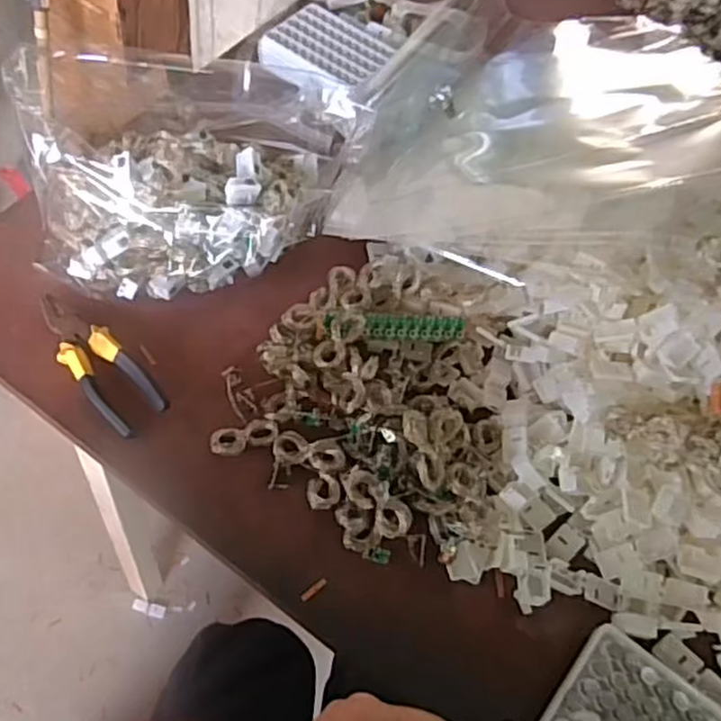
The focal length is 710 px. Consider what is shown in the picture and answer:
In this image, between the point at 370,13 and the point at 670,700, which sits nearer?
the point at 670,700

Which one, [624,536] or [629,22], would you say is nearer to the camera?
[624,536]

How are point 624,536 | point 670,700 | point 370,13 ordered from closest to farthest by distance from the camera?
point 670,700 < point 624,536 < point 370,13

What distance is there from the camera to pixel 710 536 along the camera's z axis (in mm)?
511

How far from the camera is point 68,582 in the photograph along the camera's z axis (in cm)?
111.2

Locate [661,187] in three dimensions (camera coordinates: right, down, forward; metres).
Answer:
(0.240, -0.138, 0.642)

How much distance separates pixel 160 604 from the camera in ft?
3.657

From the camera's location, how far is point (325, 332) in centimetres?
56.4

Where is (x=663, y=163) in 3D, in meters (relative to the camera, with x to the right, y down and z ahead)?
(0.247, -0.161, 0.655)

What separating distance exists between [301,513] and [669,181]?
41.1 cm

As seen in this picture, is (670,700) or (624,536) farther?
(624,536)

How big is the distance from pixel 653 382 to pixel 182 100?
42.7 cm

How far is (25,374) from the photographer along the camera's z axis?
1.758 ft

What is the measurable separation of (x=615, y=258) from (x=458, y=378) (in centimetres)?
15.0

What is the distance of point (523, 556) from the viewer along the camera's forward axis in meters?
0.510

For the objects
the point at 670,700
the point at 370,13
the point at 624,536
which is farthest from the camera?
the point at 370,13

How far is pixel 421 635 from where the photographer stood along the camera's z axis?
1.569 ft

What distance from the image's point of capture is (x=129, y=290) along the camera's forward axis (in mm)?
564

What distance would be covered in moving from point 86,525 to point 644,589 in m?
0.941

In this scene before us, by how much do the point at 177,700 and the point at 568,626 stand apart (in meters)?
0.444

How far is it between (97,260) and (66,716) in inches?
32.69

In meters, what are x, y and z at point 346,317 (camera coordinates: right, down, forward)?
(-0.017, -0.031, 0.571)

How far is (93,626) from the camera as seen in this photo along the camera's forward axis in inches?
43.00
